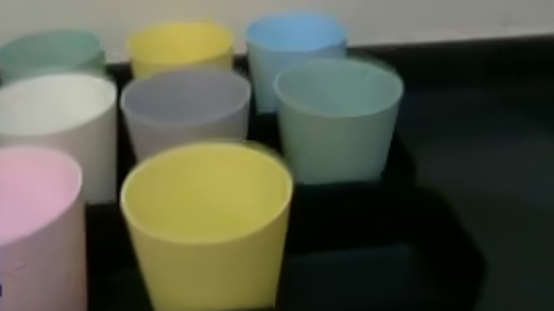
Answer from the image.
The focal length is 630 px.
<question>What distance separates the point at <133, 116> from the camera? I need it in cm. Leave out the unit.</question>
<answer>34.2</answer>
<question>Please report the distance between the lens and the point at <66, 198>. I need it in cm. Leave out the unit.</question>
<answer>30.7</answer>
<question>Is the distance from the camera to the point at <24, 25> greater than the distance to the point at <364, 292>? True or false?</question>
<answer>True.</answer>
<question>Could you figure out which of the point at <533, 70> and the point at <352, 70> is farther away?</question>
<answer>point at <533, 70></answer>
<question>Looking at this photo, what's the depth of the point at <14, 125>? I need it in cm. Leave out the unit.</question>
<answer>36.5</answer>
